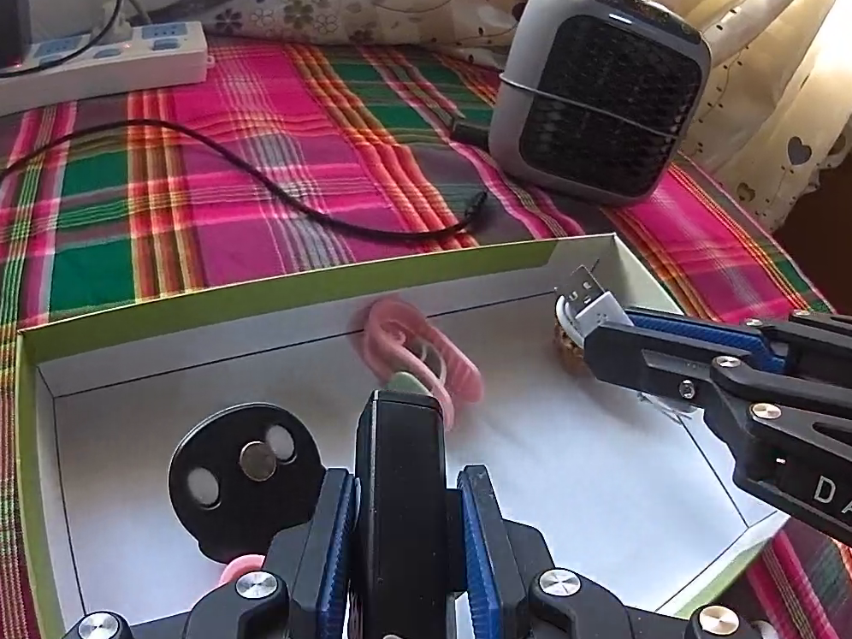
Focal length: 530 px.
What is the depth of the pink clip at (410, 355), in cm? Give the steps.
Actual size ≈ 4.6 cm
Edges: (367, 315), (460, 402)
Size in pixels = √((460 − 367)² + (402 − 315)²) = 127 px
Depth = focal length × actual size / size in pixels = 530 × 4.6 / 127 = 19.2 cm
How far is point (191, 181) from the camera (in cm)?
23.5
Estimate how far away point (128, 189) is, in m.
0.222
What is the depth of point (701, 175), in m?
0.424
